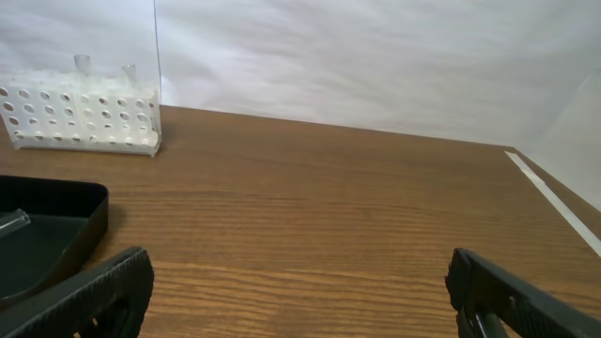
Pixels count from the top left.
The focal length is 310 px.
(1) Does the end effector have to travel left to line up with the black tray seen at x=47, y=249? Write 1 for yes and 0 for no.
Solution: 1
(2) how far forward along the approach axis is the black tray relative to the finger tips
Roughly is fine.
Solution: About 14 centimetres.
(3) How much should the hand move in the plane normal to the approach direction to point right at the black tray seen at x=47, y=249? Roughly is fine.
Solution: Left 24 centimetres, then down 13 centimetres.
